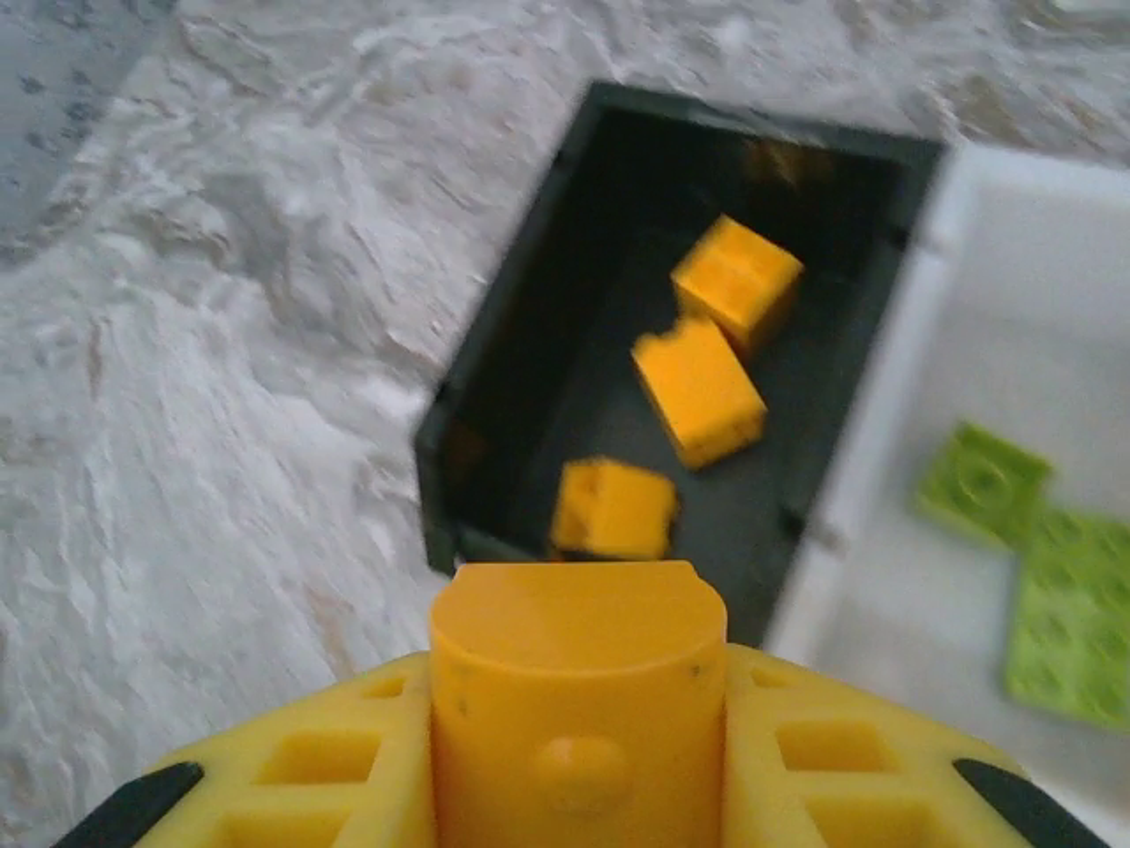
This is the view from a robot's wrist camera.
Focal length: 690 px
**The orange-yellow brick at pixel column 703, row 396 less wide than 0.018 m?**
No

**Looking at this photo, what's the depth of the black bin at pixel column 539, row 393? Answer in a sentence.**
I'd say 0.269 m.

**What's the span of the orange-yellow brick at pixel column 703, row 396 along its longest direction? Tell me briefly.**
Somewhere around 0.050 m.

